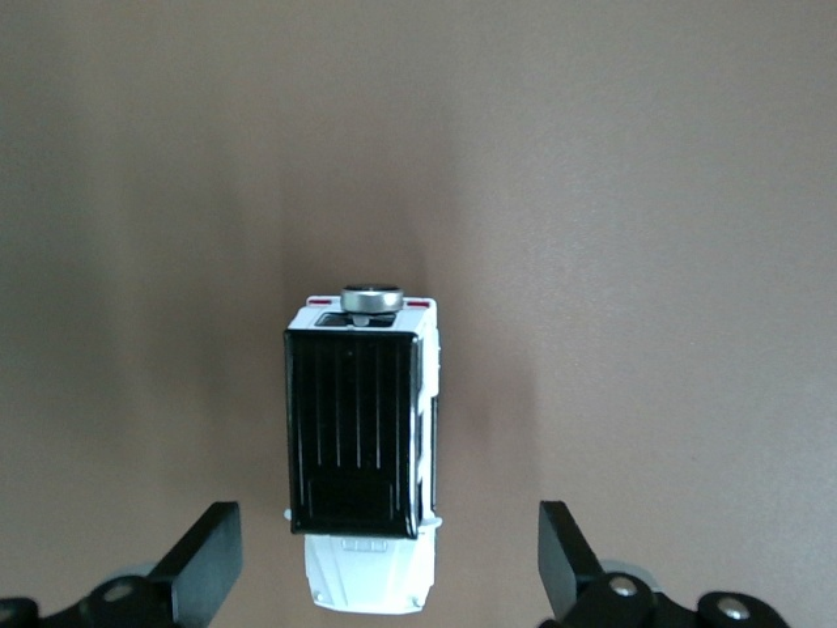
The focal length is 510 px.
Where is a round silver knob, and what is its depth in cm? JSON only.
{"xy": [372, 301], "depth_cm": 16.3}
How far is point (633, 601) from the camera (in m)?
0.099
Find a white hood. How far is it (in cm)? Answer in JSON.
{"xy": [366, 576], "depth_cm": 17.2}
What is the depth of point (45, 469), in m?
0.227
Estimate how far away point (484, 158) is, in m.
0.193
